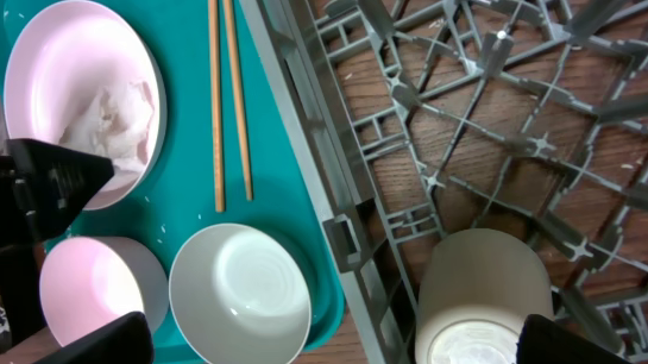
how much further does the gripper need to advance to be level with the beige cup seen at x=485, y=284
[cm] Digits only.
7.0
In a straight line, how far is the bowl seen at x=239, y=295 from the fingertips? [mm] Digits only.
258
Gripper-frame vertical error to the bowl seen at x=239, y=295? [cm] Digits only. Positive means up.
-14.8
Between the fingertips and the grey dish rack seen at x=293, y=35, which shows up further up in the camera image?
the grey dish rack seen at x=293, y=35
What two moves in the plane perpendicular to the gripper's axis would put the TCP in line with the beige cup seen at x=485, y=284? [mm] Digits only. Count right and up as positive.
[69, -39]
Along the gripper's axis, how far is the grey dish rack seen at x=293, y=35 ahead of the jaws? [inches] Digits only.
7.2
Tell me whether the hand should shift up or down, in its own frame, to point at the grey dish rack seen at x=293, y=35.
up
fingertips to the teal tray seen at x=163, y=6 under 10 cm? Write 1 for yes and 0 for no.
0
